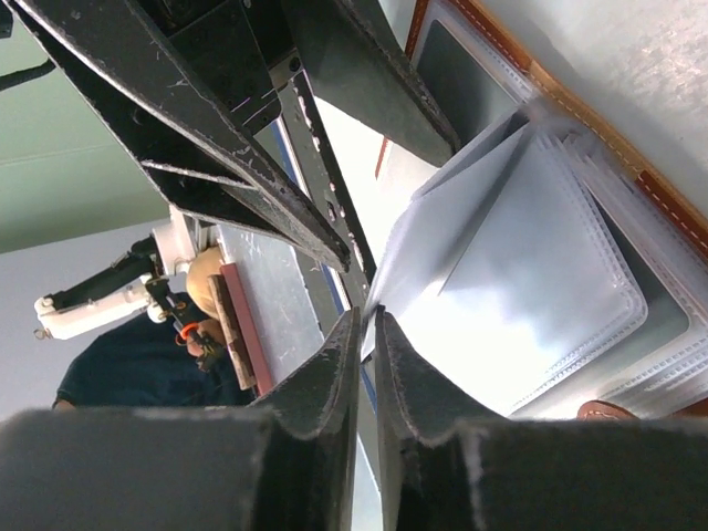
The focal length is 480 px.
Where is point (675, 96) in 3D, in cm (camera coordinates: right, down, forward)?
(7.2, -3.8, 10.3)

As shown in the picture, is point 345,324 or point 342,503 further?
point 345,324

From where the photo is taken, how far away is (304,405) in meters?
0.08

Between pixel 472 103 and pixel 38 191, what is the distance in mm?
1848

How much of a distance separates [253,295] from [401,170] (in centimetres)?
45.7

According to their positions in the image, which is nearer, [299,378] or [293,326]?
[299,378]

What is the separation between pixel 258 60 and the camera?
17.5 cm

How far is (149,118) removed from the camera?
0.15 m

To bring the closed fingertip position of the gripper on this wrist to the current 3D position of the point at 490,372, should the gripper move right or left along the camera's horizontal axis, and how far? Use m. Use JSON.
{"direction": "right", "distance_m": 0.043}

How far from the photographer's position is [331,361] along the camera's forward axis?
10.1cm

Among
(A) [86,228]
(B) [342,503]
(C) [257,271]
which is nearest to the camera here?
(B) [342,503]

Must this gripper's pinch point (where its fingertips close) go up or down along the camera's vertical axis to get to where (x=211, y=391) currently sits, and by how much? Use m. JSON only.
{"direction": "down", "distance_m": 0.269}

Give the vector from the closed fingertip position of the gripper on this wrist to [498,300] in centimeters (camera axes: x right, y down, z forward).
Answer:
(4.2, -0.6, 0.2)

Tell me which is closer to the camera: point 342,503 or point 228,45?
point 342,503

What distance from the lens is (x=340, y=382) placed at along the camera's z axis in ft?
0.29

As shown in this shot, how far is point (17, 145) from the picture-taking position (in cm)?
139.9

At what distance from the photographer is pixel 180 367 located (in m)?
1.12

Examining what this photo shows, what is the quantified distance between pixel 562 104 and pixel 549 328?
0.204 ft

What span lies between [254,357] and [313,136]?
0.45 metres

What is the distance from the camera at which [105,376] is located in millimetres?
1108

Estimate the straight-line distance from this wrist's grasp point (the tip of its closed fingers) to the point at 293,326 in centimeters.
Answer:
34.4

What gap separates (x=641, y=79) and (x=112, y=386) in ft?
3.94

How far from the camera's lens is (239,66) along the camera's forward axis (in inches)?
6.85

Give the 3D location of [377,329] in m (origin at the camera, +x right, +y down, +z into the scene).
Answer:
(0.006, 0.017, 0.126)

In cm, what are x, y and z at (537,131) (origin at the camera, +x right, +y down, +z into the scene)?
(5.0, -3.7, 12.8)

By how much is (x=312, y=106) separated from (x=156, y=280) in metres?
0.81

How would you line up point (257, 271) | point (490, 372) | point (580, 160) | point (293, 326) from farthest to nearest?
point (257, 271), point (293, 326), point (490, 372), point (580, 160)
